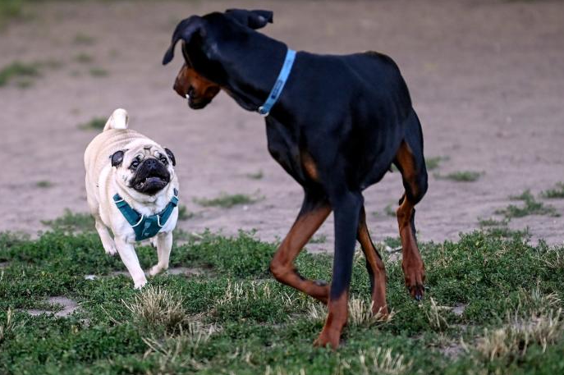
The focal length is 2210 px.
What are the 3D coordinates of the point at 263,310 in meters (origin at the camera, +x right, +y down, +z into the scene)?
(-0.11, 0.74, 13.29)

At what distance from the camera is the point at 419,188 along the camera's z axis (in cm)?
1317

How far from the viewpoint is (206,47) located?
448 inches

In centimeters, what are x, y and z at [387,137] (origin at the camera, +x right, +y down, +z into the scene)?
(58, -27, 1213)

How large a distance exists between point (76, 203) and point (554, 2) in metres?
18.5

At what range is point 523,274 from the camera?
14.2 meters

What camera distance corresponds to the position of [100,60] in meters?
35.1

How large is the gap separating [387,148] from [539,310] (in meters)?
1.24

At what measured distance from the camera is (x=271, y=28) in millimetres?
35305

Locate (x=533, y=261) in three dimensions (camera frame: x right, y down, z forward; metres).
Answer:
(1.66, 0.49, 14.65)

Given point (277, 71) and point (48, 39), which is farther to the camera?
point (48, 39)

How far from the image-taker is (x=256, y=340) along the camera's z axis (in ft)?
39.4

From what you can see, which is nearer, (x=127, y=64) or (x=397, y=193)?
(x=397, y=193)

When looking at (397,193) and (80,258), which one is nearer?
(80,258)

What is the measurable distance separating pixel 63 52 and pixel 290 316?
75.3 ft

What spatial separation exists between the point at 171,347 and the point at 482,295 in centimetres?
255

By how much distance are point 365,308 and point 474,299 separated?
93 cm

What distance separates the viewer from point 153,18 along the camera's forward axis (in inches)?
1560

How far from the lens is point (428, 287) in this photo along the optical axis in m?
14.1

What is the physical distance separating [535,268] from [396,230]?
3876 millimetres

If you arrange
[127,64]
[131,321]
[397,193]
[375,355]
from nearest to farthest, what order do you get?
[375,355]
[131,321]
[397,193]
[127,64]

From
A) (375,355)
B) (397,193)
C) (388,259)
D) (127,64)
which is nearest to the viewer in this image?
(375,355)

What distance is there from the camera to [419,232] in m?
17.8
